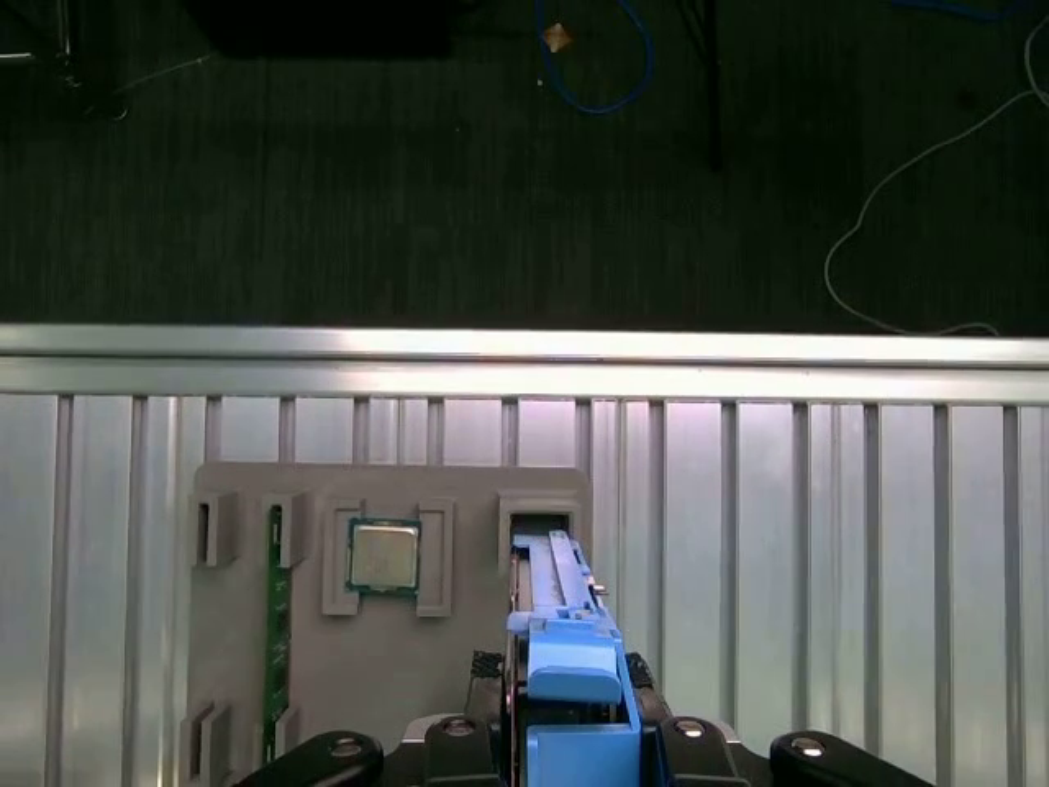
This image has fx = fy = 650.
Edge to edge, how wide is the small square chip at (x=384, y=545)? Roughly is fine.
36 mm
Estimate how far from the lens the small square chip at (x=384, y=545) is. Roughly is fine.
325 mm
